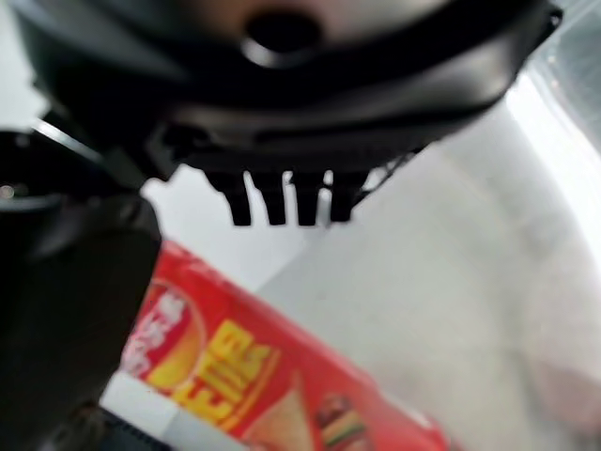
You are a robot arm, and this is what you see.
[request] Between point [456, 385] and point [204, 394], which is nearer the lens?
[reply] point [204, 394]
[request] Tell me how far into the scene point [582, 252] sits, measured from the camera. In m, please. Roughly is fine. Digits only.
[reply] 0.17
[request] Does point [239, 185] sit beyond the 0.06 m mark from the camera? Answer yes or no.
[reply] Yes
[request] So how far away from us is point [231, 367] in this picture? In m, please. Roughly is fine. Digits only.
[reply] 0.13
